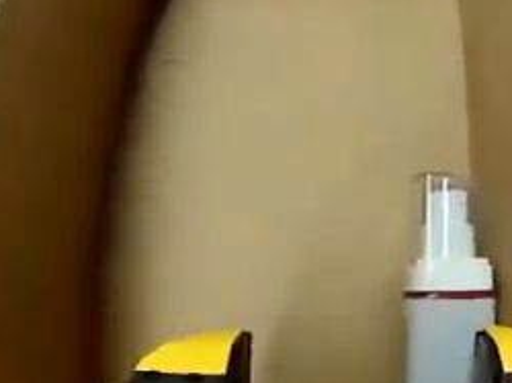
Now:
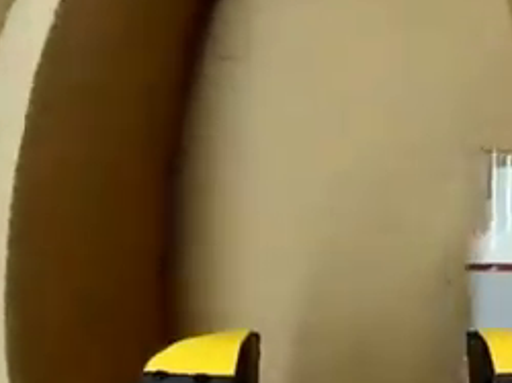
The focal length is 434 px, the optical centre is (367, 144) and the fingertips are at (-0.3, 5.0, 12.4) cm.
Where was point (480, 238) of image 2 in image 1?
[415, 264]
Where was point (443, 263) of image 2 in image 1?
[380, 288]
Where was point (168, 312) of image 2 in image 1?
[98, 319]
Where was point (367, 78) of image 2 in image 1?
[312, 93]
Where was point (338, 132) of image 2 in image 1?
[279, 145]
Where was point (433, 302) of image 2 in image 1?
[369, 327]
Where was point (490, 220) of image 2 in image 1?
[425, 245]
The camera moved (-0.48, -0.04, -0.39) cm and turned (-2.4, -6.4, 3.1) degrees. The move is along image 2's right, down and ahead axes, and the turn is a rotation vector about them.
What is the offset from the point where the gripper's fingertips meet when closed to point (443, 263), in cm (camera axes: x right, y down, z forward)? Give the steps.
Same point in image 1: (380, 288)
Lens distortion: small
Without the rotation = (380, 288) rotated by (2.4, 6.4, -3.1) degrees = (436, 267)
Parallax in x = 436 - 443 = -7 px, too small to triangulate
Depth by eye: about 15.8 cm
Right of the camera: about 2.9 cm
Down from the camera: about 4.5 cm
Offset = (right, down, depth) - fingertips = (2.9, 4.5, 15.8) - (-0.3, 5.0, 12.4) = (3.2, -0.5, 3.4) cm
Between the fingers? no
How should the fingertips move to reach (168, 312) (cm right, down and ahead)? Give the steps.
Same point in image 1: (98, 319)
Lens distortion: too large to triangulate
Depth by eye: about 15.3 cm
Right of the camera: about -8.1 cm
Down from the camera: about 6.8 cm
Offset = (right, down, depth) - fingertips = (-8.1, 6.8, 15.3) - (-0.3, 5.0, 12.4) = (-7.8, 1.8, 2.9) cm
Between the fingers? no
